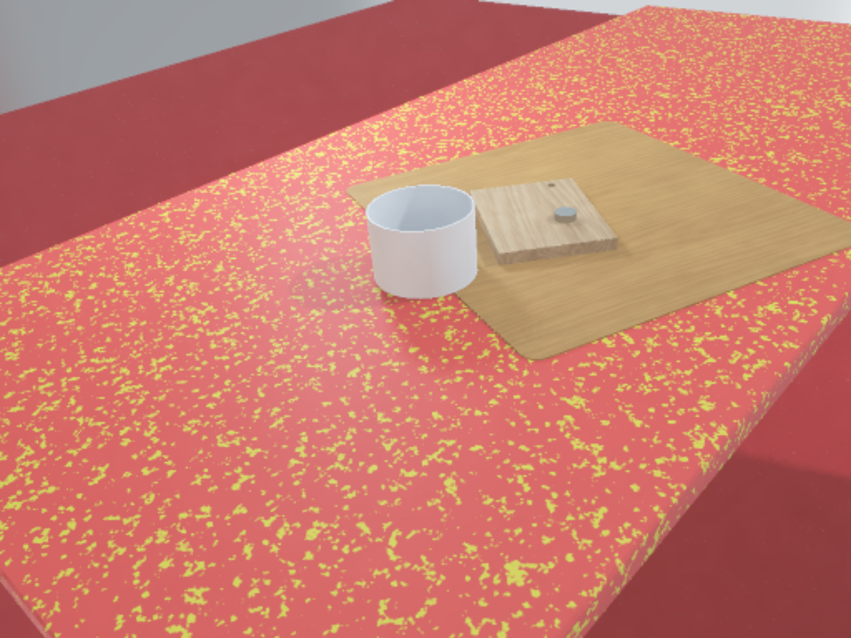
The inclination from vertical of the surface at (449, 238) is 0°.
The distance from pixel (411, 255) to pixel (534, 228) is 160mm.
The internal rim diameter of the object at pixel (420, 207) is 98mm.
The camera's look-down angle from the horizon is 33°.
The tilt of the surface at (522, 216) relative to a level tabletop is 0°.
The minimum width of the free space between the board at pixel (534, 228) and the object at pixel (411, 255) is 21mm.
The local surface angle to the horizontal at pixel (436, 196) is 90°.
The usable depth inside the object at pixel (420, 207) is 65mm.
